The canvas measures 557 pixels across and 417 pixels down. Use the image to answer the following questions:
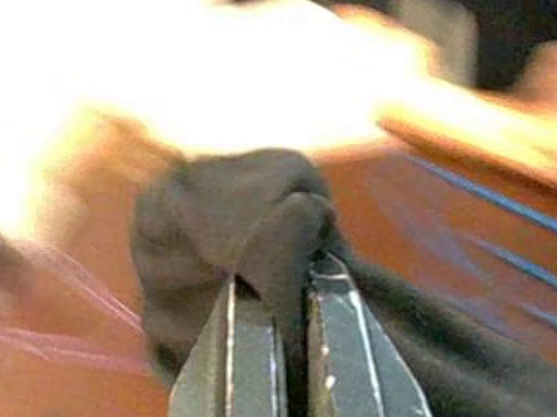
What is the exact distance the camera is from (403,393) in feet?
0.24

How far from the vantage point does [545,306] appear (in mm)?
439

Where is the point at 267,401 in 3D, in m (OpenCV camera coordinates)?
(-0.001, 0.022, 0.072)

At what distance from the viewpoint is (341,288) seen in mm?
87

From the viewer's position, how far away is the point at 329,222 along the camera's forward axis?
99mm

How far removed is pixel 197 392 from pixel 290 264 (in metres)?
0.02

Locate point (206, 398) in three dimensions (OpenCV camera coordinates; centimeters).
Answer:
(-0.9, 2.3, 7.3)

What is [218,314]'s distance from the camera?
8.3cm

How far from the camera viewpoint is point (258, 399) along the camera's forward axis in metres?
0.07

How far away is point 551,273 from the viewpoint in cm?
46.1

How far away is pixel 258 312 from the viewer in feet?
0.27

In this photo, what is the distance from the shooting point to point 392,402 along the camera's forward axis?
7.3cm

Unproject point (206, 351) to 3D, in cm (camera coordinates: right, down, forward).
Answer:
(-0.9, 1.8, 7.9)

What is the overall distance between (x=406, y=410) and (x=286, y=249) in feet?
0.09
